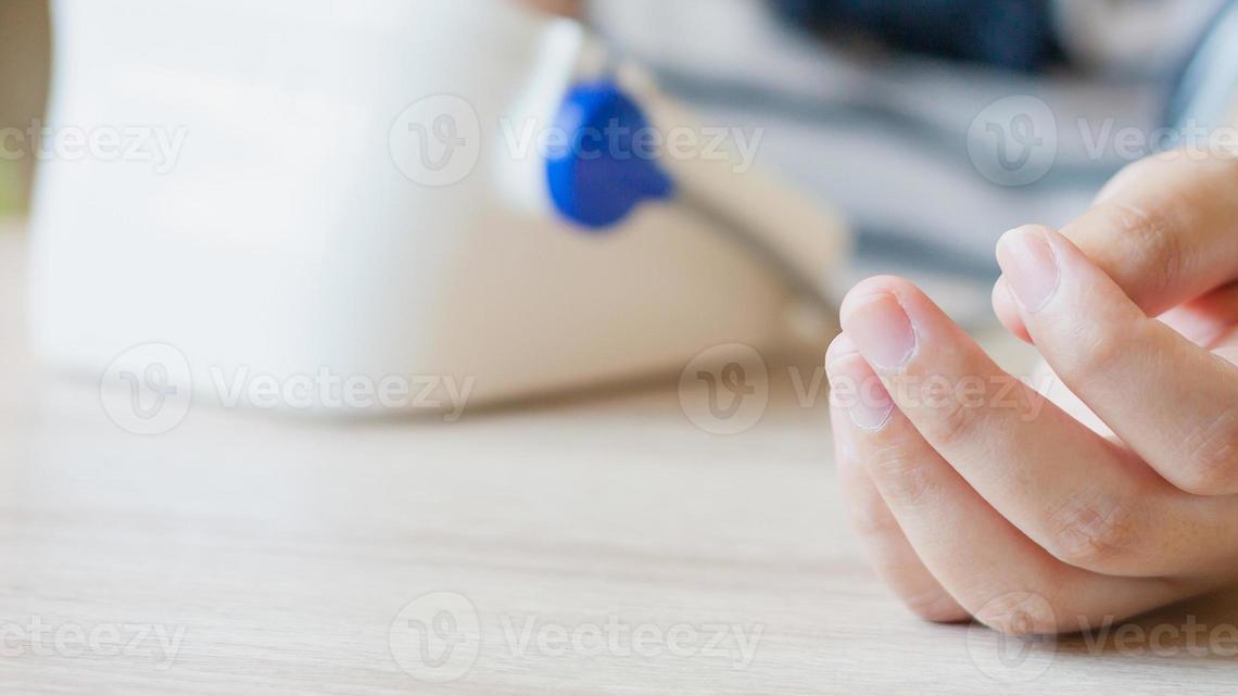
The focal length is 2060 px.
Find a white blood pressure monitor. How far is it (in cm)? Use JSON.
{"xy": [376, 184], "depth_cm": 38.9}
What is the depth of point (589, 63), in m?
0.406
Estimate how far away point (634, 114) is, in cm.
41.0
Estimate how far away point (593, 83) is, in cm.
40.3
